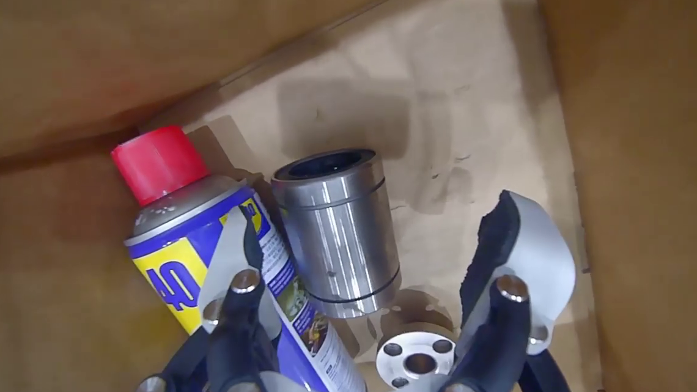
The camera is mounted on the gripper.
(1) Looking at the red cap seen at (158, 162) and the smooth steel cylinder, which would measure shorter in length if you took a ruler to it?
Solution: The red cap
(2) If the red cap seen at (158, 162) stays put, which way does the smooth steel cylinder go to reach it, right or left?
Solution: Left
